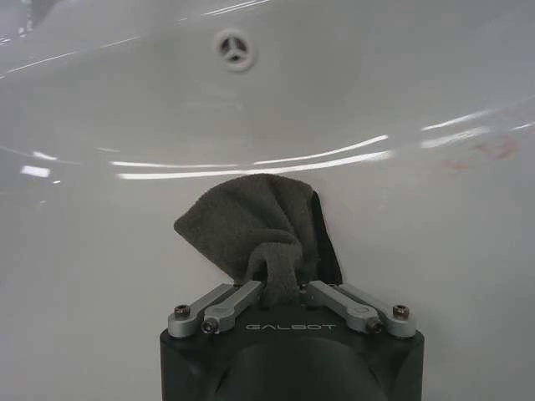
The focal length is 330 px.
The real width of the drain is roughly 22 mm.
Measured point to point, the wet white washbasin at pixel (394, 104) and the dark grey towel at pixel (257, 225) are 121 mm apart.
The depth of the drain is 210 mm.
